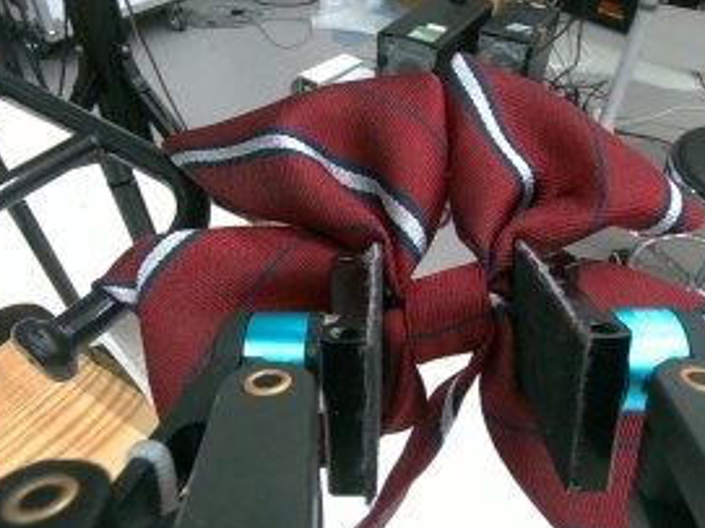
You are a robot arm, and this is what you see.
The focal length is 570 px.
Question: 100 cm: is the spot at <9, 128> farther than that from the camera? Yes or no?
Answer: no

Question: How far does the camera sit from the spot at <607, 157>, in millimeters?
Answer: 86 mm

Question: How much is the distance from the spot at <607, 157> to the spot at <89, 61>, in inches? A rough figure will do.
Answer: 54 in

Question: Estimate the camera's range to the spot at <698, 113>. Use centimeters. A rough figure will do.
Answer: 188 cm

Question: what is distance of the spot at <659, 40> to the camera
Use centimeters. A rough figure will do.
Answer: 142 cm

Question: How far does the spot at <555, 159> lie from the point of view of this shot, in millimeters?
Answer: 90 mm

